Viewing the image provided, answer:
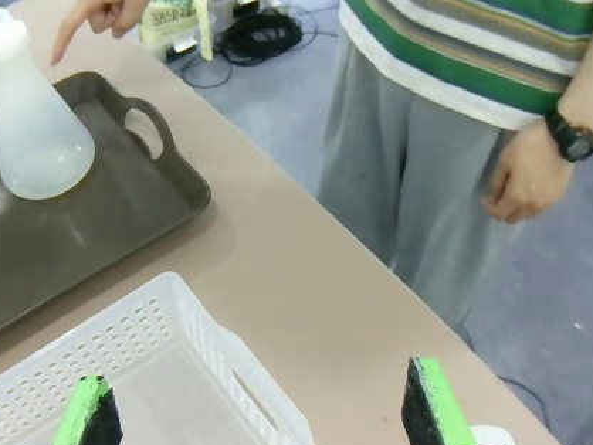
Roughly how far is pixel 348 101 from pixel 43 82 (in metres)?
0.41

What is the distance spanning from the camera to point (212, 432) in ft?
1.15

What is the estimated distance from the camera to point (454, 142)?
1.888ft

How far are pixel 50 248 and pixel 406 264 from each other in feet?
1.69

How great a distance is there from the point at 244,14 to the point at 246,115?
65.1 centimetres

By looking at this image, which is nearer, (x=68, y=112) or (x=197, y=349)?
(x=197, y=349)

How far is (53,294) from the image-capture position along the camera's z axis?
38.9 cm

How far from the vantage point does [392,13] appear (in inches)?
20.81

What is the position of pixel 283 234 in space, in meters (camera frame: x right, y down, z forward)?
(-0.012, 0.011, 0.465)

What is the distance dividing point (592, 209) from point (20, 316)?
1772 millimetres

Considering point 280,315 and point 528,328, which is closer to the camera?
point 280,315

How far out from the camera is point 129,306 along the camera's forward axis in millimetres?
336

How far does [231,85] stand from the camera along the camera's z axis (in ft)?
6.51

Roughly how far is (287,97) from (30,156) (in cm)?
157.8

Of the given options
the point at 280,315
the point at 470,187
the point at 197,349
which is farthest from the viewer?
the point at 470,187

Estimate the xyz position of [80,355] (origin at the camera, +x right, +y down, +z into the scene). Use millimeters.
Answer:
(-150, 91, 328)

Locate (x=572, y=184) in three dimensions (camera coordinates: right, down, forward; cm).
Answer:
(99.5, -14.9, 167.3)

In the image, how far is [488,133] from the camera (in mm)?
549

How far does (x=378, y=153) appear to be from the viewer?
708 millimetres

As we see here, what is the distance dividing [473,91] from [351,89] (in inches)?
7.98

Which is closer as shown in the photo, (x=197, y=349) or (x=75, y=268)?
(x=197, y=349)

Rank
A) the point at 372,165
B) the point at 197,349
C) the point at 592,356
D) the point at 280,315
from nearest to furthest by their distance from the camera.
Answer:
the point at 197,349 < the point at 280,315 < the point at 372,165 < the point at 592,356

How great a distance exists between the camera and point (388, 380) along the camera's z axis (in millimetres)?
382
